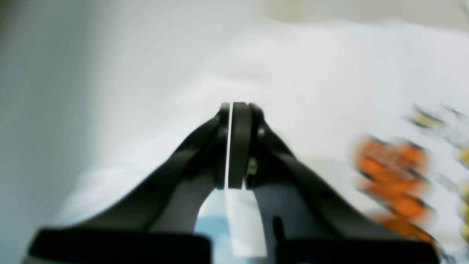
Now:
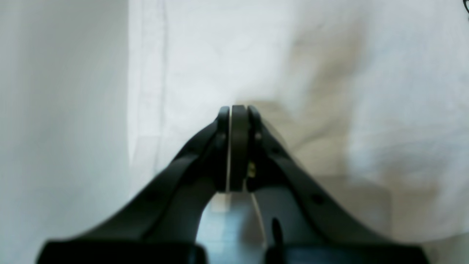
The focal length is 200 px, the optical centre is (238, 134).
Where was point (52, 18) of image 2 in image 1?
out of view
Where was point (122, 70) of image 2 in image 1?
out of view
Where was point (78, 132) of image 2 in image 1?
out of view
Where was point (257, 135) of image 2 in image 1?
on the gripper
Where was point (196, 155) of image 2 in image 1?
on the gripper
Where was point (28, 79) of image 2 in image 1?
out of view
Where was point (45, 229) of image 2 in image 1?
out of view
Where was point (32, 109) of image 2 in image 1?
out of view
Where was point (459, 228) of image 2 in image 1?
out of view
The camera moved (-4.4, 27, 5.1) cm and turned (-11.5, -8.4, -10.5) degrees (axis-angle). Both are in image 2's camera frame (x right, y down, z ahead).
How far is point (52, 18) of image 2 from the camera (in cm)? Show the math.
Same point in image 1: out of view, so can't triangulate
Estimated depth ~ 16.6 cm
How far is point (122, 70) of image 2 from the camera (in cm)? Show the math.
Same point in image 1: out of view, so can't triangulate
Estimated depth ~ 15.7 cm
